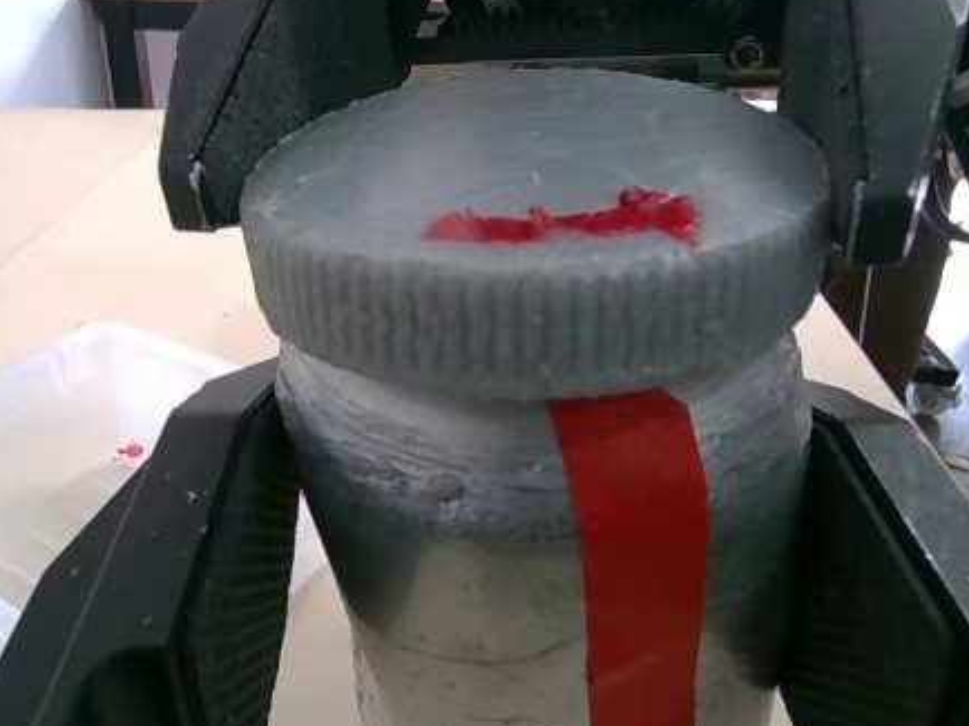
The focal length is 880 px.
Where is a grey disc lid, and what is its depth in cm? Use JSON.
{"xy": [561, 316], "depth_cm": 5.9}
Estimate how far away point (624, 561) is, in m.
0.066
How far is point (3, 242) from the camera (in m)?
0.500
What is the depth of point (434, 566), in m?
0.071
